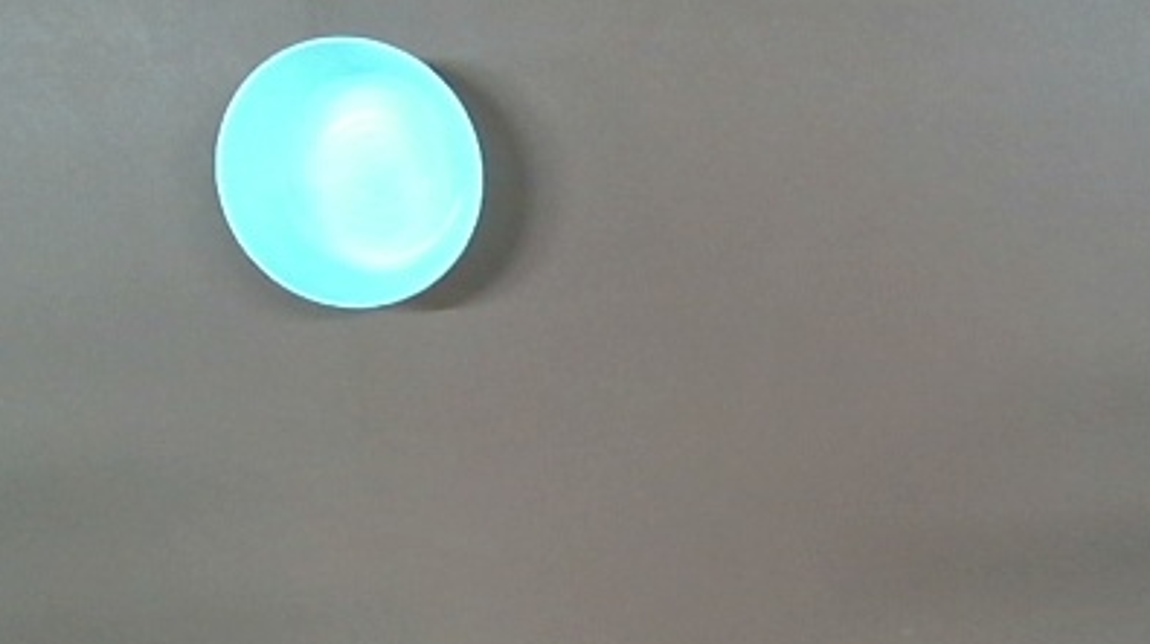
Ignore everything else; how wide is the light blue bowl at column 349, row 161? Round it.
Roughly 5 inches

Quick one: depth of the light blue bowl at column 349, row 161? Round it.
Roughly 21 inches

